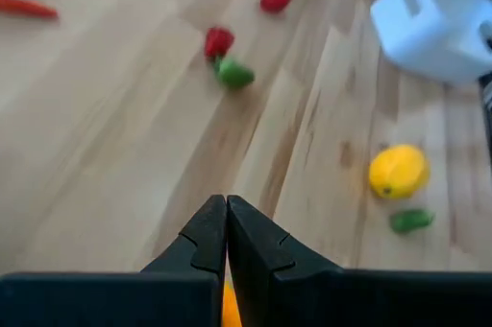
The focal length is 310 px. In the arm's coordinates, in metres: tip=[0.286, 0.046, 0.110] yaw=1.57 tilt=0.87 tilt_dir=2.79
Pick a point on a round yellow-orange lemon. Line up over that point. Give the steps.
Round yellow-orange lemon: pixel (400, 169)
Going straight down, the gripper lands at: (147, 258)
Error right in the picture ≈ 0.237 m
Error up in the picture ≈ 0.091 m
Picture right, in the arm's axes = (cos(yaw), sin(yaw)) = (cos(1.57), sin(1.57)) = (0.001, 1.000)
Picture up, in the arm's axes = (-sin(yaw), cos(yaw)) = (-1.000, 0.001)
Move = error right × picture right + error up × picture up = 0.237 × (0.001, 1.000) + 0.091 × (-1.000, 0.001) = (-0.091, 0.237) m
New position = tip + move = (0.286, 0.046) + (-0.091, 0.237) = (0.195, 0.283) m
Distance to move = √((-0.091)² + 0.237²) = 0.254 m
Lined up to begin with (within 0.02 m)? 0.254 ≥ 0.02, so no
